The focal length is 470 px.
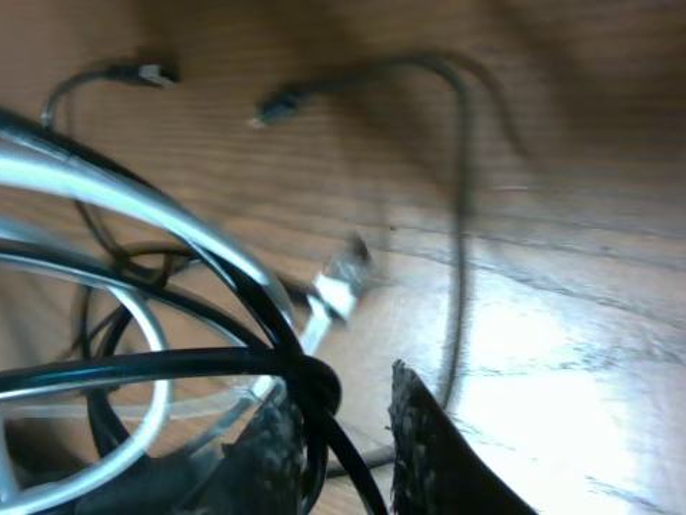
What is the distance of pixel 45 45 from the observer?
10.18 inches

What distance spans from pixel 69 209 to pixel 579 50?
0.932 feet

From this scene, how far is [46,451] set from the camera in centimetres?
37.9

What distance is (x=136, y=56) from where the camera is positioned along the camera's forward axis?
0.222 m

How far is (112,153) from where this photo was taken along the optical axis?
0.249 meters

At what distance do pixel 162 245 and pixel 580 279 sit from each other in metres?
0.197

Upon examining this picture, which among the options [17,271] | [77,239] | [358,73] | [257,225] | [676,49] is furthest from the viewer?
[17,271]

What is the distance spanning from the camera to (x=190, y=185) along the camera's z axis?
22.3cm

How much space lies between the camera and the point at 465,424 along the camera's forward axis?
17.4cm

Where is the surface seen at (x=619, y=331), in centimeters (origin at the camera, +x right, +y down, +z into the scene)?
(8.4, 2.2, 14.0)

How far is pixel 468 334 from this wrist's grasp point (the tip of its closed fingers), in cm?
8.5

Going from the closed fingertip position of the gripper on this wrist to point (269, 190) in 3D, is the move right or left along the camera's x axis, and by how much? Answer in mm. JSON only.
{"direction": "left", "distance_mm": 31}

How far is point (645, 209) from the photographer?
130 mm

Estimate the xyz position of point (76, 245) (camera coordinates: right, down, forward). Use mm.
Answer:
(-167, -8, 289)

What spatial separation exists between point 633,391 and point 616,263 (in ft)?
0.132

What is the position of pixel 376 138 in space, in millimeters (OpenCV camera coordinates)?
(12, -43, 167)

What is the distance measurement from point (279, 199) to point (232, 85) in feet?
0.173

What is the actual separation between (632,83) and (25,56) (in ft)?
1.028

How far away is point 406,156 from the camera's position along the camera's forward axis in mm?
163

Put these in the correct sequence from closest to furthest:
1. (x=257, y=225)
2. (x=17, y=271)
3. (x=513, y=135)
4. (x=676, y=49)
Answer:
(x=676, y=49) < (x=513, y=135) < (x=257, y=225) < (x=17, y=271)

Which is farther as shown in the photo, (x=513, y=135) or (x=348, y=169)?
(x=348, y=169)

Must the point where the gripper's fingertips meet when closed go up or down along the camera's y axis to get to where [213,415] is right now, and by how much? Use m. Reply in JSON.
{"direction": "down", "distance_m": 0.051}

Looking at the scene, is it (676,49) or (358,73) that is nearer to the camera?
(676,49)

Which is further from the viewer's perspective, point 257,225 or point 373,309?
point 257,225

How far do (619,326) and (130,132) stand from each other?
232 mm

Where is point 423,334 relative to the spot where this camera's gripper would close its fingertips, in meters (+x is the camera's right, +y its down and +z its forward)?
(0.031, -0.006, 0.080)

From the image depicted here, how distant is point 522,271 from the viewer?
0.496 ft
